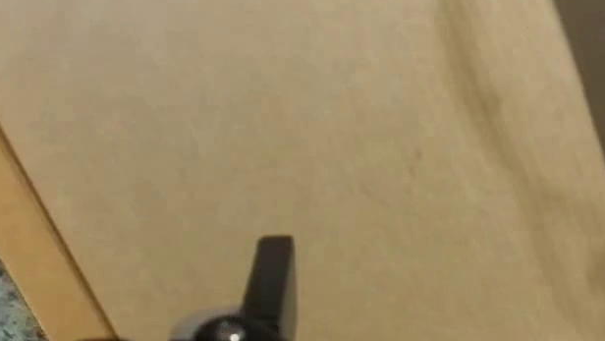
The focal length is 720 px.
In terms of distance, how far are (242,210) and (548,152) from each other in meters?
0.159

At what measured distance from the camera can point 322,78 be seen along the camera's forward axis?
355 mm

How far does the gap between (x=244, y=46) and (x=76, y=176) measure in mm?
113

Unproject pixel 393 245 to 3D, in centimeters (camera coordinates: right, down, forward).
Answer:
(4.8, 3.9, 37.3)

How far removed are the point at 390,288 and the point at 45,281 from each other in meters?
0.177

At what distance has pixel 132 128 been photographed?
0.374m

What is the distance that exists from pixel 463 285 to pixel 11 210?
234mm

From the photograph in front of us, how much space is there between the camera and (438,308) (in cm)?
37.8

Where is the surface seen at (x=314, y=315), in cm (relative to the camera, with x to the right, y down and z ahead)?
(0.7, 7.9, 38.8)

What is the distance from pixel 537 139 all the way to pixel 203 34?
6.76 inches

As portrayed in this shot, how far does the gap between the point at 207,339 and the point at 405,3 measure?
259 mm

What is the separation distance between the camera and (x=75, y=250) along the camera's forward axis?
0.395m

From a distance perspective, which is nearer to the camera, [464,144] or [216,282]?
[464,144]

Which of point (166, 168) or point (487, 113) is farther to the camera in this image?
point (166, 168)

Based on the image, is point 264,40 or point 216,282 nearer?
point 264,40

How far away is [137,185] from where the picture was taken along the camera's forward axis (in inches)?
15.03

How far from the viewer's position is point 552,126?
347mm

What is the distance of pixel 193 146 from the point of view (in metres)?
0.373

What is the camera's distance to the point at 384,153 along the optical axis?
36.1 cm

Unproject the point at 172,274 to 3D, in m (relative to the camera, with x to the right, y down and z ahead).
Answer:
(-0.069, 0.056, 0.392)

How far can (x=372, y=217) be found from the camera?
37.1 cm
